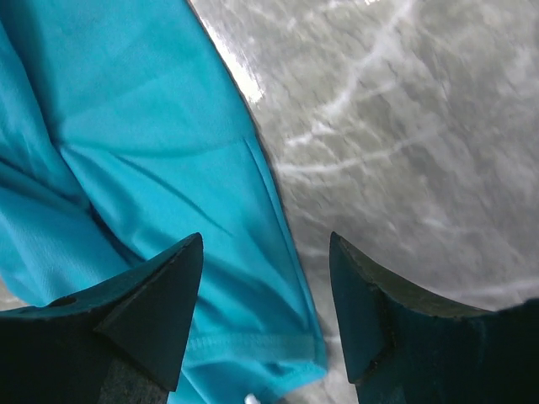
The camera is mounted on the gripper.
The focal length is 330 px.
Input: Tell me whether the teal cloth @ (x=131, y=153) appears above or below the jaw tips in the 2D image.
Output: above
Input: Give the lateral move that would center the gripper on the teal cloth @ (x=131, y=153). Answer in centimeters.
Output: 7.0cm left
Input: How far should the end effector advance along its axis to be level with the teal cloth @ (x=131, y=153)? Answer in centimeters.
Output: 4.7cm
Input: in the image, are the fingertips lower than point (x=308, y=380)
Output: no
